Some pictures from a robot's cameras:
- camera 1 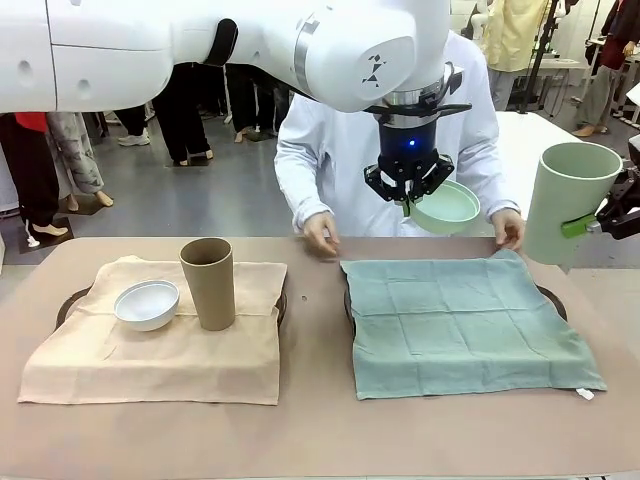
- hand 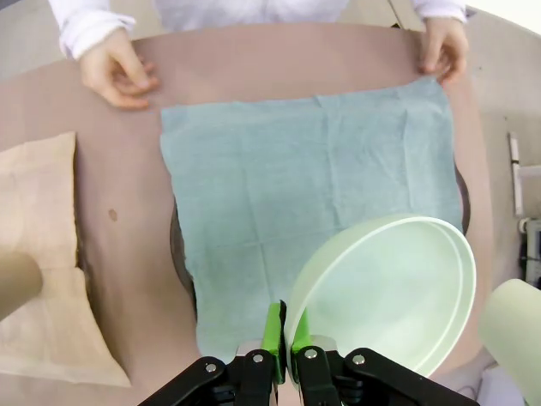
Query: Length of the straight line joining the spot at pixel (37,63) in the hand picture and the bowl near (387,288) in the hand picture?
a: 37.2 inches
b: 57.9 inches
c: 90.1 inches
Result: b: 57.9 inches
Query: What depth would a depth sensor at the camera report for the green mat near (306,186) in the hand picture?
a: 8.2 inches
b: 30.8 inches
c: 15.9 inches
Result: c: 15.9 inches
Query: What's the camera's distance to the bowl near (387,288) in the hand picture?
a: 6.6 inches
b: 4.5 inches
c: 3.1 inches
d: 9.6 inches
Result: a: 6.6 inches
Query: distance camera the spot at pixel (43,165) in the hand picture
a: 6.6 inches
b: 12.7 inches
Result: b: 12.7 inches
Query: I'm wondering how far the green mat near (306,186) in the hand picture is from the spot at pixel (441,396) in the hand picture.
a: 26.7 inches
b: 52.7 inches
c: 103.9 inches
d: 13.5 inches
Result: d: 13.5 inches
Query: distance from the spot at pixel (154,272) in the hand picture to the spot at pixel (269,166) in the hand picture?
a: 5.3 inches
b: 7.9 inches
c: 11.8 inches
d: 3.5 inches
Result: b: 7.9 inches
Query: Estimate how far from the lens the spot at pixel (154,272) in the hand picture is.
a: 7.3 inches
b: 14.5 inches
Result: b: 14.5 inches
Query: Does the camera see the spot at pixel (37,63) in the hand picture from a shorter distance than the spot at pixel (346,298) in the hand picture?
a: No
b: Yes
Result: a: No
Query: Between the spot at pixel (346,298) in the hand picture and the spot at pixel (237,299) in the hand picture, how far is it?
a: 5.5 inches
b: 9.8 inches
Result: b: 9.8 inches
